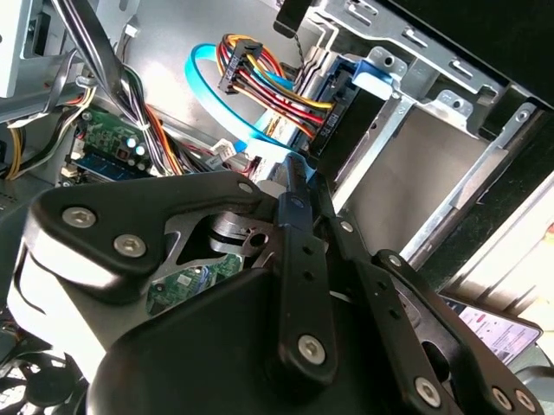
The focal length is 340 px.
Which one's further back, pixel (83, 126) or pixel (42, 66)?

pixel (83, 126)

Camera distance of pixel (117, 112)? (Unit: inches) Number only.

11.8

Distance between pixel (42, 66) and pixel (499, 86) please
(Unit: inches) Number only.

9.8

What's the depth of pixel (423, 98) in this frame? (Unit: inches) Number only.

5.8

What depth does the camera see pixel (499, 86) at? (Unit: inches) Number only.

5.2

